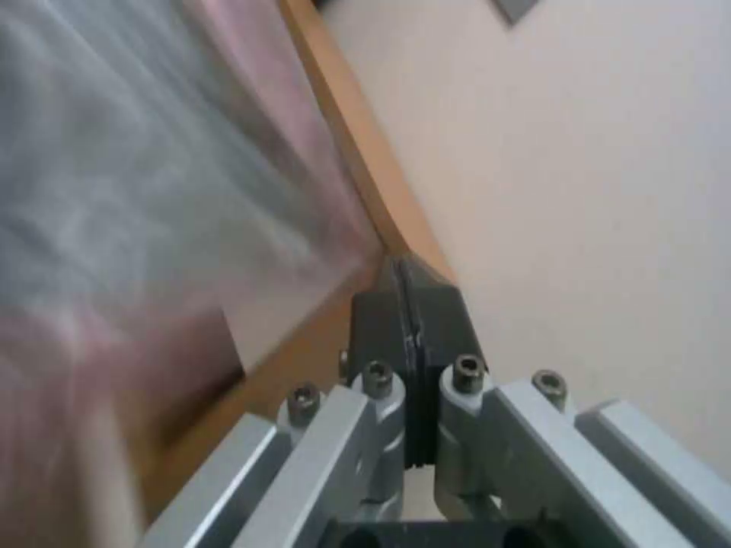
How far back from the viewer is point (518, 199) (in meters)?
0.56

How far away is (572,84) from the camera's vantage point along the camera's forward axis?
1.804 feet

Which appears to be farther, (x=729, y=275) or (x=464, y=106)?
(x=464, y=106)

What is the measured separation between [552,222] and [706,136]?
20.1 centimetres

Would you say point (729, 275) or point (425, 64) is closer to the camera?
point (729, 275)

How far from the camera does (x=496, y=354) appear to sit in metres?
0.56

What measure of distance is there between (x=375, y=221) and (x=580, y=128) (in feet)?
1.38

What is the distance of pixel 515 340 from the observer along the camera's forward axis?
1.817 feet

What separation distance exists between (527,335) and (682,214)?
231 millimetres

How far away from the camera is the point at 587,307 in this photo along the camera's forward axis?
1.711 ft

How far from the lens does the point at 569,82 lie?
0.55 m

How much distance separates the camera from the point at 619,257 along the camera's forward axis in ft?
1.68

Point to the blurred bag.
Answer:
(115, 189)

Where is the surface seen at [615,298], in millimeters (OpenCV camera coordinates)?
(348, 28, 509)

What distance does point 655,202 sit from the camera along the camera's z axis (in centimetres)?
49.9

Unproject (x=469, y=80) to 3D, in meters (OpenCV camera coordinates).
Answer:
(0.169, -0.235, 0.601)

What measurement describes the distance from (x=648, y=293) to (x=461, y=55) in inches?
15.10
